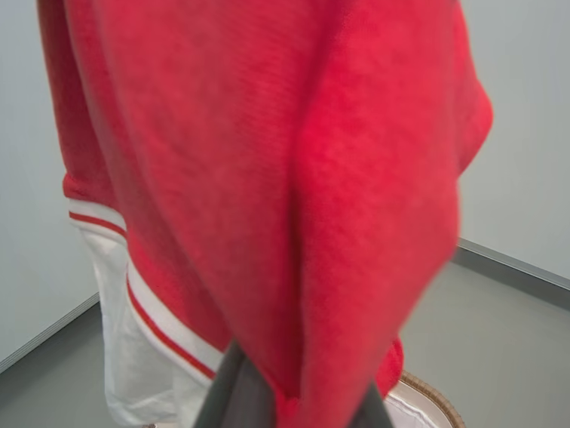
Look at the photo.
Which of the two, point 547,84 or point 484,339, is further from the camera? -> point 484,339
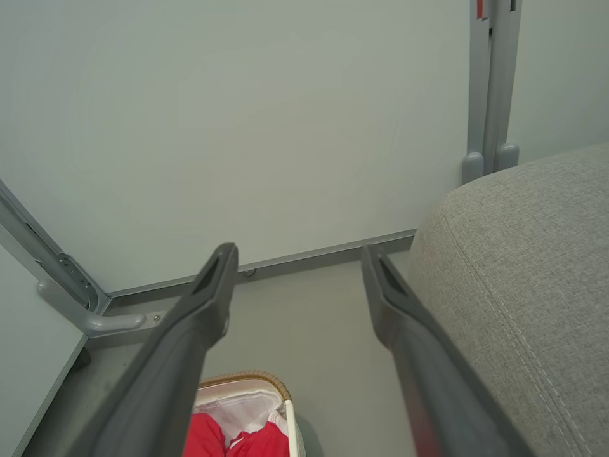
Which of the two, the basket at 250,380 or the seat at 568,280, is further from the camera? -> the basket
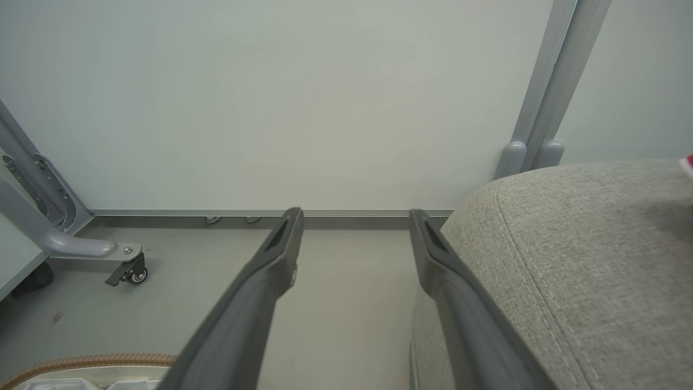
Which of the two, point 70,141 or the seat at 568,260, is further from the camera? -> point 70,141
